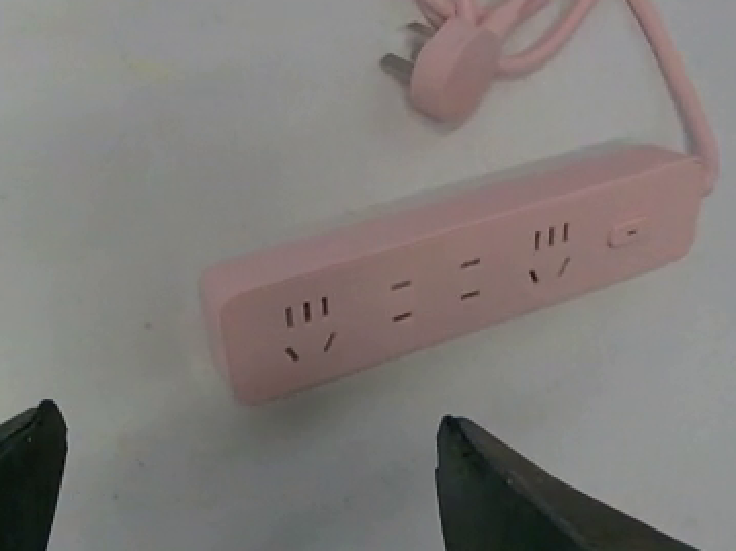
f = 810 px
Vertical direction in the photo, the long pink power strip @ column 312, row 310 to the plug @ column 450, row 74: up.
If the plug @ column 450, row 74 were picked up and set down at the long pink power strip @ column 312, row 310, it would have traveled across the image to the left.
